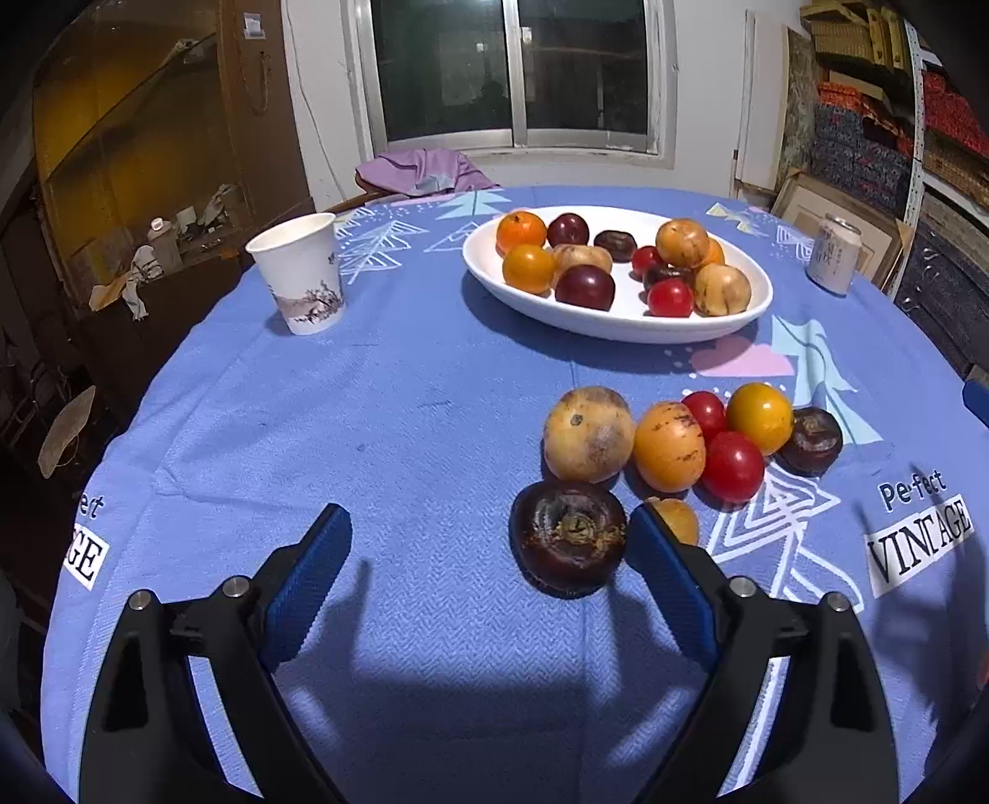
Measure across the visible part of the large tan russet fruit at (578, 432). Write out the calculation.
True span: about 3.9 cm
Edges: (543, 429), (634, 439)
Apparent span = sqrt((634 - 543)^2 + (439 - 429)^2) = 92 px
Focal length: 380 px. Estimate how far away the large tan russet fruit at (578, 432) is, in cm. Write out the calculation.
Distance from the camera = focal length * true span / apparent span = 380 * 3.9 / 92 = 16.1 cm
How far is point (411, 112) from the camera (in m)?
1.126
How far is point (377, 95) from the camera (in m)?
1.038
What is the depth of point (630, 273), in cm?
30.0
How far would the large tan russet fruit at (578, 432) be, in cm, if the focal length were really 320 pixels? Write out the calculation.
Distance from the camera = focal length * true span / apparent span = 320 * 3.9 / 92 = 13.6 cm
